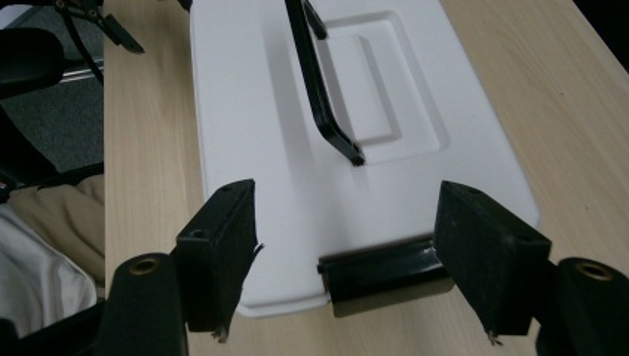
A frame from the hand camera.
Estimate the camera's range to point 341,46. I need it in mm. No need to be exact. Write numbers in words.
two hundred seventeen millimetres
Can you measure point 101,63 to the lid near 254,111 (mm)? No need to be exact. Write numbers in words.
one thousand two hundred twenty-nine millimetres
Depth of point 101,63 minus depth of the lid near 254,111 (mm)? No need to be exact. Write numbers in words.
nine hundred thirty-three millimetres
